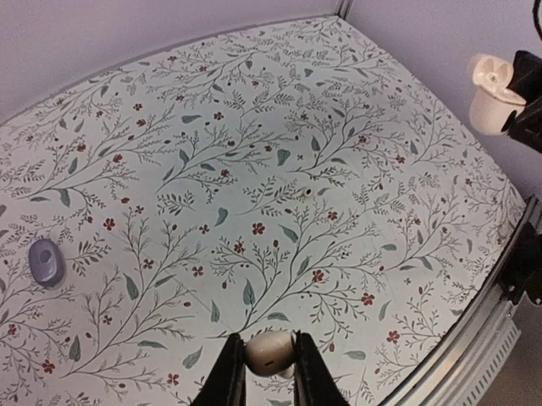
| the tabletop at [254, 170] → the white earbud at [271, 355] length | 0.339 m. |
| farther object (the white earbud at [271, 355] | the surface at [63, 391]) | The surface at [63, 391]. |
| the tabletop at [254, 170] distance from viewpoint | 0.407 m. |
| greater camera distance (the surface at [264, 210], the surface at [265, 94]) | The surface at [265, 94]. |
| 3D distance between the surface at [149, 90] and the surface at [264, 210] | 0.301 m. |
